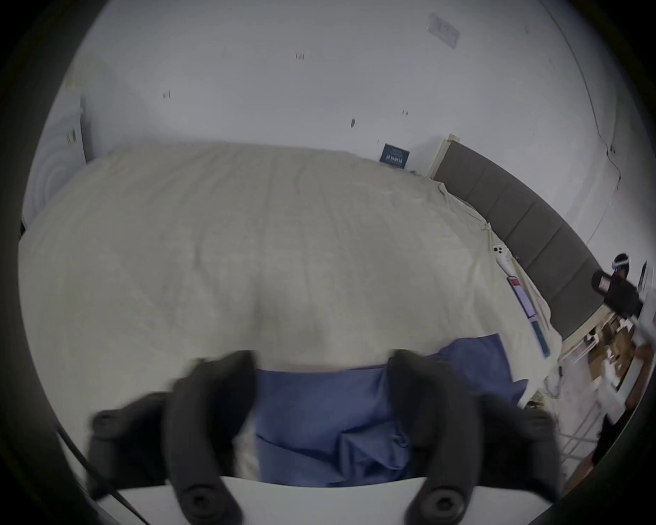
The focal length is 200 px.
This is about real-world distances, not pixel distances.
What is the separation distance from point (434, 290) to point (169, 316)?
472 mm

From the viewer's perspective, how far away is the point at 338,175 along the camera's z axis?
0.667m

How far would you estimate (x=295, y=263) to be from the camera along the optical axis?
0.335 meters

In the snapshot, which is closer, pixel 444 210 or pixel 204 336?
pixel 204 336

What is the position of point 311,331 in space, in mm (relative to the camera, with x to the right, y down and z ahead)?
(-22, 94, 260)

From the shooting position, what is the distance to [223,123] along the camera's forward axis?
73.5 centimetres

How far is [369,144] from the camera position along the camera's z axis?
3.205 feet

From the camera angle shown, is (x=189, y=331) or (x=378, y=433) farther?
(x=189, y=331)

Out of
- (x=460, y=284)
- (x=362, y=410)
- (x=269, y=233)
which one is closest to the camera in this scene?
(x=362, y=410)

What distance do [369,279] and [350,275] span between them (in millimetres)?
37

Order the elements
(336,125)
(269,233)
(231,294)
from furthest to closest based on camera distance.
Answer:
(336,125) → (269,233) → (231,294)

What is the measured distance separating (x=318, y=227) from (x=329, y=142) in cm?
75.8

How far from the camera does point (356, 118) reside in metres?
0.858

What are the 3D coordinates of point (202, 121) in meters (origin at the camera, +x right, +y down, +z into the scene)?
(-0.615, -0.696, 0.694)

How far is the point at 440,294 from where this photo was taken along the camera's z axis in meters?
0.379

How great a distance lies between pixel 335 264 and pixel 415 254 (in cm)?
21.6

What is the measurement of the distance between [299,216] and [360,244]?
147 mm

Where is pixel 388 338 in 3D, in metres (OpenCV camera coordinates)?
(0.092, 0.115, 0.283)

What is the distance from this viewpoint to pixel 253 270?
0.300 m

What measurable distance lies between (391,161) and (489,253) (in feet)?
2.577

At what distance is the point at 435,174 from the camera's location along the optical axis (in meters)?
1.045

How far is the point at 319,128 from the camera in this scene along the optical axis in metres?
0.868

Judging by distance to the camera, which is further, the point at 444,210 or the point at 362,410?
the point at 444,210
